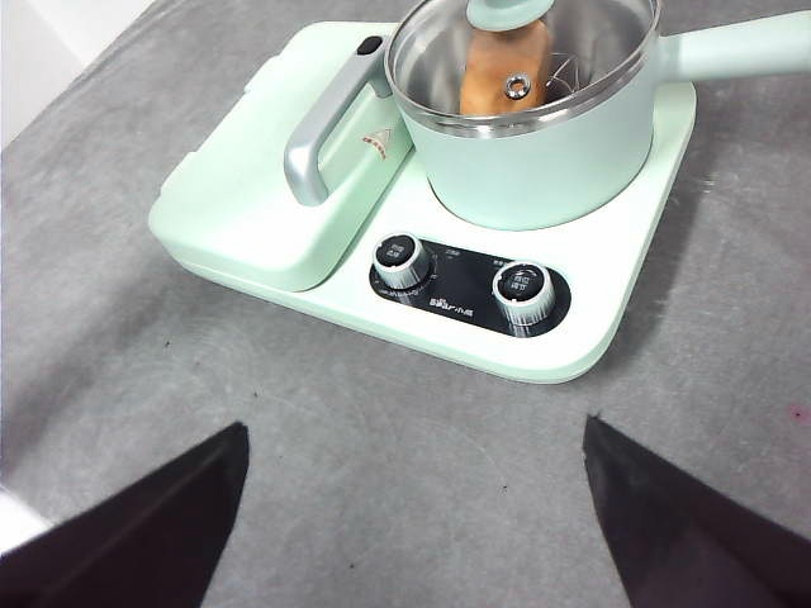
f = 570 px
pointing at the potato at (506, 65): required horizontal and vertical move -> 5.1cm right / 8.0cm up
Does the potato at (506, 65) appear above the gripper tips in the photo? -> yes
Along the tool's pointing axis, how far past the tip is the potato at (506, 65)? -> ~25.1cm
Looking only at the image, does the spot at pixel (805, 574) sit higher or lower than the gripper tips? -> lower
